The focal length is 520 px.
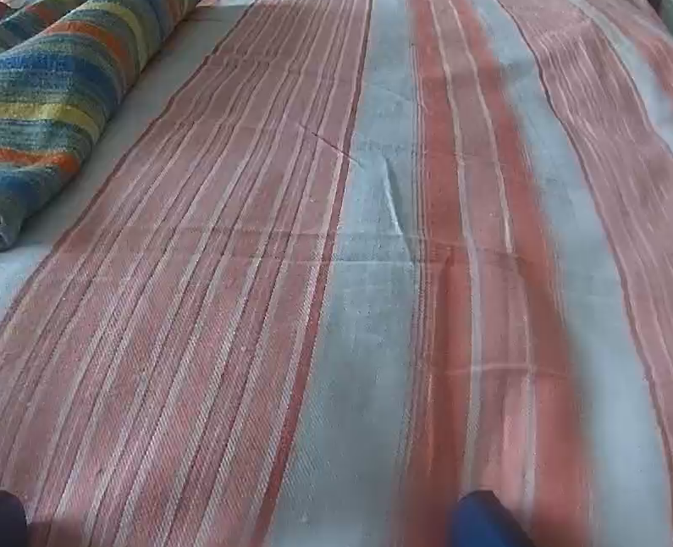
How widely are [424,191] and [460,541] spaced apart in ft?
0.367

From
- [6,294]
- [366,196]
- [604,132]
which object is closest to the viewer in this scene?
[6,294]

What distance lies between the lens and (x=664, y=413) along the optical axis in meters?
0.124

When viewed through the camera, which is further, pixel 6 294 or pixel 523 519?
pixel 6 294

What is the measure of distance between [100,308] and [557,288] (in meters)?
0.131

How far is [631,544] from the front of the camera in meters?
0.095

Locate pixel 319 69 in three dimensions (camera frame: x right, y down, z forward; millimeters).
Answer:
(-5, -98, 236)

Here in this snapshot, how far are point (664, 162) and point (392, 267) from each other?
0.614ft

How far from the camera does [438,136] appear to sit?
19.7 centimetres

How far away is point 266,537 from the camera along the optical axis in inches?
3.53

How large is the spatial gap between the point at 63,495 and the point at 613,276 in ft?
0.568

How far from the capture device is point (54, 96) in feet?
0.620

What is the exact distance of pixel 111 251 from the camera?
14.0 cm

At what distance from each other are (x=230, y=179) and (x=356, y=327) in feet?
0.231

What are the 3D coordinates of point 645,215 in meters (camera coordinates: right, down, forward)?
(0.132, -0.028, 0.192)

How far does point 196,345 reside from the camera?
0.120 metres

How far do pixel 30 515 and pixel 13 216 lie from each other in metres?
0.100

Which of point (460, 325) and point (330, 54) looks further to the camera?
point (330, 54)

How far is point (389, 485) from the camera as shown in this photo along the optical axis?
3.95 inches

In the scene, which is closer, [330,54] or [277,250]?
[277,250]

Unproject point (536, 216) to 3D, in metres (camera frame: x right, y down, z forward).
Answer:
(0.070, -0.021, 0.172)

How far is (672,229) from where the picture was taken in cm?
18.9

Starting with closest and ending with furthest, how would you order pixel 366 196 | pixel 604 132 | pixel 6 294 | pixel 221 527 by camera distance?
pixel 221 527, pixel 6 294, pixel 366 196, pixel 604 132
